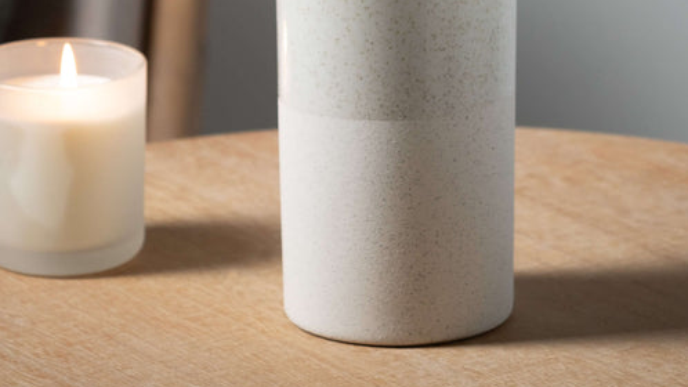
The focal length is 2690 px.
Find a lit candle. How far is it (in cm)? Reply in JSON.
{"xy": [58, 156], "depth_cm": 124.2}
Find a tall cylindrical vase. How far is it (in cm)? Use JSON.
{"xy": [393, 43], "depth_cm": 114.9}
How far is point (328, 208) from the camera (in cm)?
116.6
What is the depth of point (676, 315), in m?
1.209
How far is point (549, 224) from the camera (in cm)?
133.3
